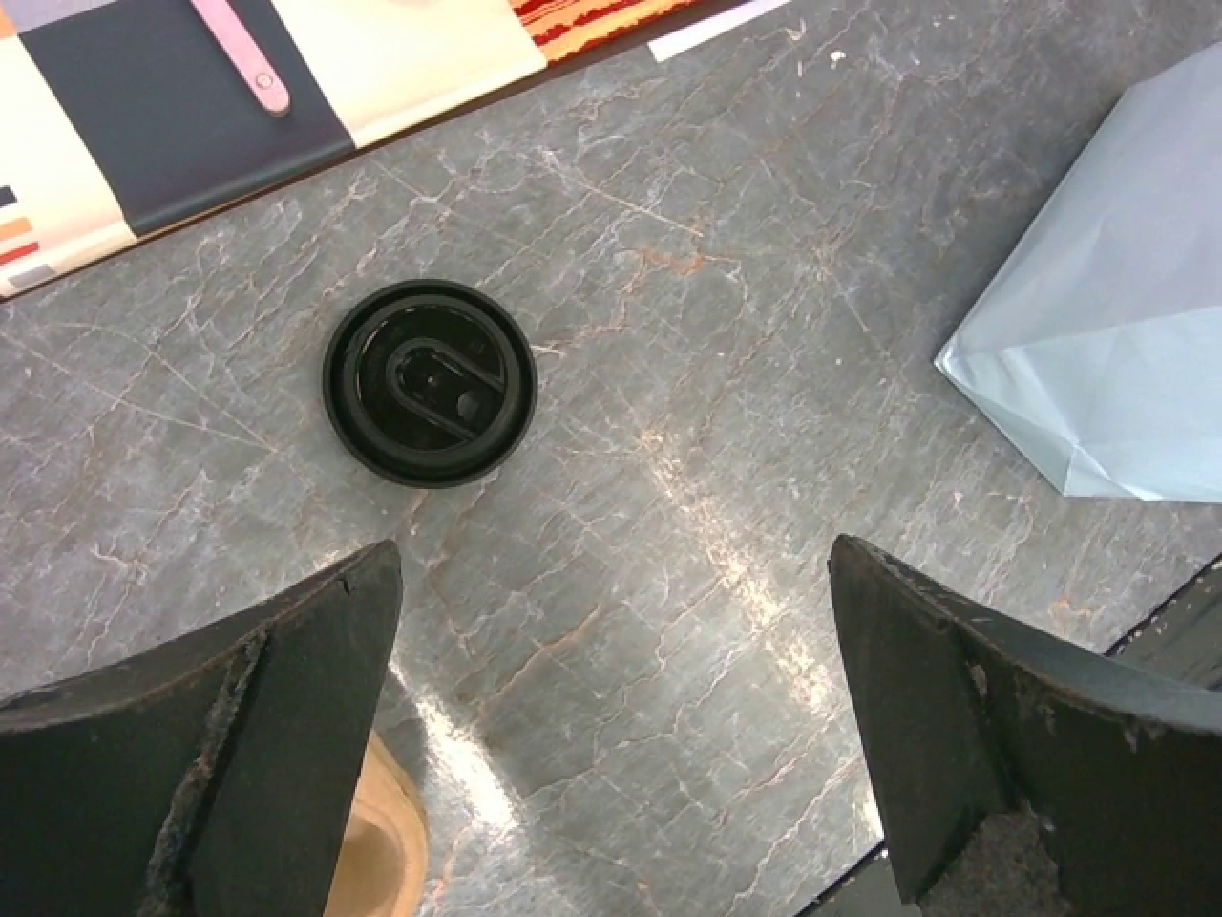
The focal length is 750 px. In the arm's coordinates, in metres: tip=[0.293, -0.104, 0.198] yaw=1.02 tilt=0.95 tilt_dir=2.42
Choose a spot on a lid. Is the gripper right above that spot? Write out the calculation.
Lid: at (430, 383)
Going straight down, the gripper lands at: (526, 525)
Error right in the image ≈ -0.040 m
Error up in the image ≈ 0.060 m
Image right, in the arm's axes = (cos(yaw), sin(yaw)) = (cos(1.02), sin(1.02)) = (0.523, 0.852)
Image up, in the arm's axes = (-sin(yaw), cos(yaw)) = (-0.852, 0.523)
Move = error right · image right + error up · image up = -0.040 · (0.523, 0.852) + 0.060 · (-0.852, 0.523) = (-0.072, -0.003) m
New position = tip + move = (0.293, -0.104) + (-0.072, -0.003) = (0.221, -0.107) m
Length of the move = √((-0.072)² + (-0.003)²) = 0.072 m
Lined up (within 0.02 m)? 0.072 ≥ 0.02, so no
